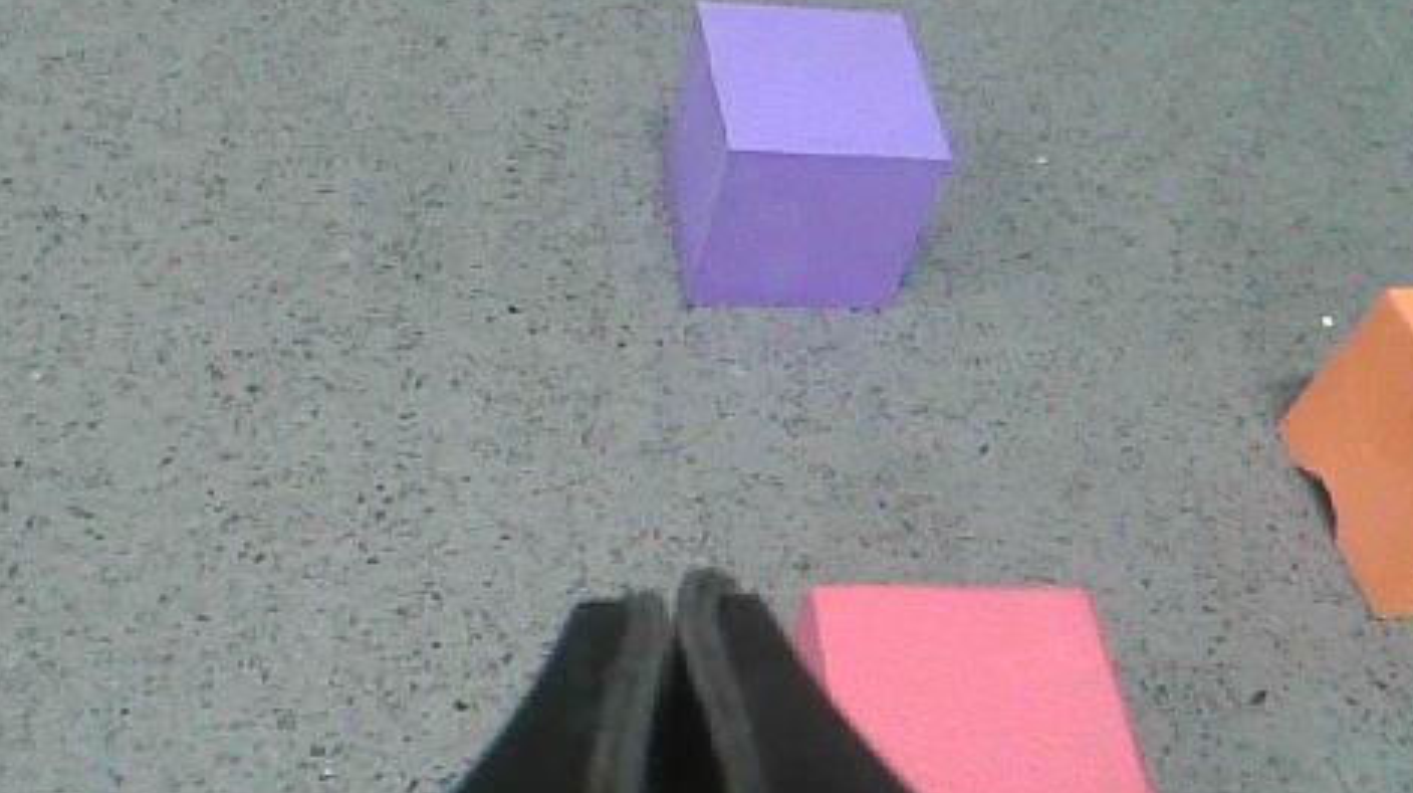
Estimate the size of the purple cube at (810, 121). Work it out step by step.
Real span ≈ 8.2 cm
Edges: (800, 303), (817, 11)
Apparent span = √((817 − 800)² + (303 − 11)²) = 292 px
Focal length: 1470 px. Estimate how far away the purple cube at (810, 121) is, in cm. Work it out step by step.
Depth = focal length × real span / apparent span = 1470 × 8.2 / 292 = 41.3 cm
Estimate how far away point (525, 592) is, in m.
0.35
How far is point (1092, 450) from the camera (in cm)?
40.8
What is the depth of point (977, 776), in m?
0.27
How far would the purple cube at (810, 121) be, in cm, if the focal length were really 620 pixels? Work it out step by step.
Depth = focal length × real span / apparent span = 620 × 8.2 / 292 = 17.4 cm
